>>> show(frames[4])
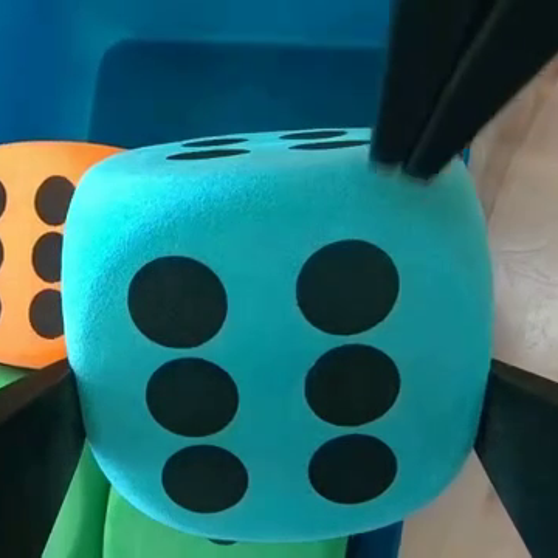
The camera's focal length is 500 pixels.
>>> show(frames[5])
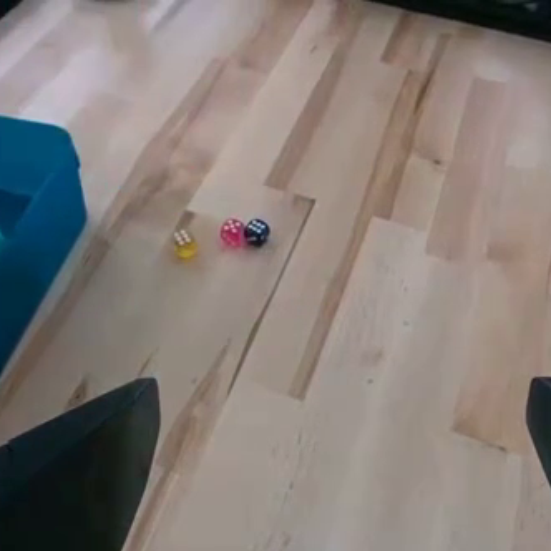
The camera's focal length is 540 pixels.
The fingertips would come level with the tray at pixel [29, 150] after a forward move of 27.6 cm.
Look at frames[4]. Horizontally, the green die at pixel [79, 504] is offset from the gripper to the left.
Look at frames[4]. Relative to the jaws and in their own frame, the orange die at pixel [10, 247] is 8.7 cm left, 0.8 cm up and 7.0 cm forward.
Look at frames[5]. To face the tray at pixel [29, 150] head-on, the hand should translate 19.2 cm left and 3.0 cm up.
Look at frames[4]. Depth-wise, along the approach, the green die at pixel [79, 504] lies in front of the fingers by 3.4 cm.
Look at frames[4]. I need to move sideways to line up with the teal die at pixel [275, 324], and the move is 0.3 cm left.
